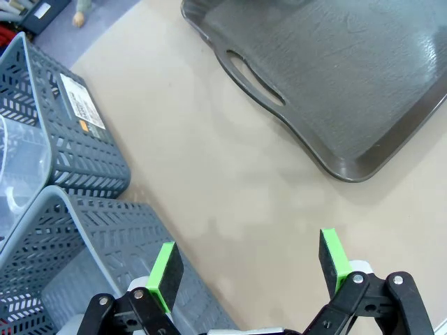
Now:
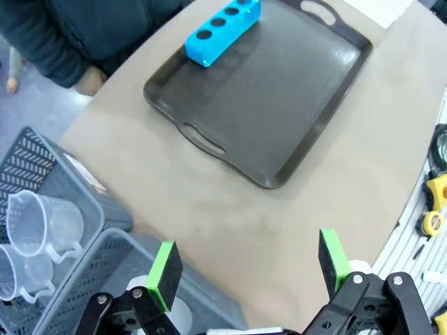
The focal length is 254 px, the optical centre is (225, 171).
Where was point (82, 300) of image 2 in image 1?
[44, 266]
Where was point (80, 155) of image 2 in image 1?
[91, 82]
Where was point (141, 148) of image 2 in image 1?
[164, 80]
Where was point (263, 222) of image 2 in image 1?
[318, 230]
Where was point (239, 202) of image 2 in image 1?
[289, 188]
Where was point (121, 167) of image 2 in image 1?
[132, 103]
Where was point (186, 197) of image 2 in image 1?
[210, 161]
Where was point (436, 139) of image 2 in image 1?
out of view
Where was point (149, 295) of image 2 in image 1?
on the gripper
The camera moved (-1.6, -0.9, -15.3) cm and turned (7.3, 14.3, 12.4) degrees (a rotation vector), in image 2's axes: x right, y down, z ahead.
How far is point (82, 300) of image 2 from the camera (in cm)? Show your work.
Same point in image 1: (44, 266)
Lens distortion: too large to triangulate
Estimated depth ≈ 31.5 cm
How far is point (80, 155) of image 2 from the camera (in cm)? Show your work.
Same point in image 1: (91, 82)
Lens distortion: too large to triangulate
Estimated depth ≈ 41.7 cm
